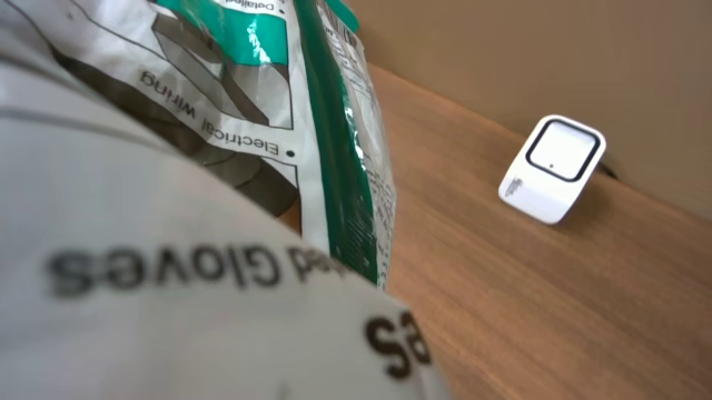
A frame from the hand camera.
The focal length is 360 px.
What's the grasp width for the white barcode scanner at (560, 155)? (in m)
Approx. 0.087m.

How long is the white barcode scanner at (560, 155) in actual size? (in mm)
Approx. 140mm.

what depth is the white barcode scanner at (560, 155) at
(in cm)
Approx. 47.2cm.

